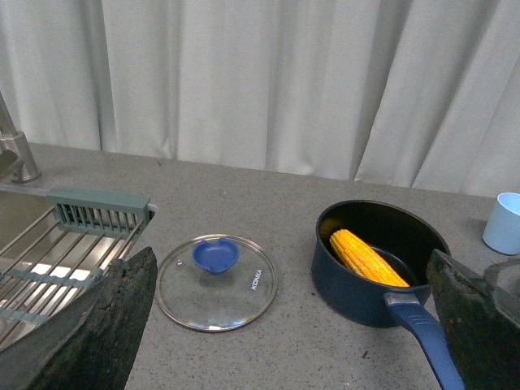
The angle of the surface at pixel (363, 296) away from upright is 5 degrees.
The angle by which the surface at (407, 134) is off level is 87 degrees.
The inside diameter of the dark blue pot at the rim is 15.7cm.
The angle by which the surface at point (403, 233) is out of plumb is 2 degrees.
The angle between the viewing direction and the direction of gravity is 57 degrees.
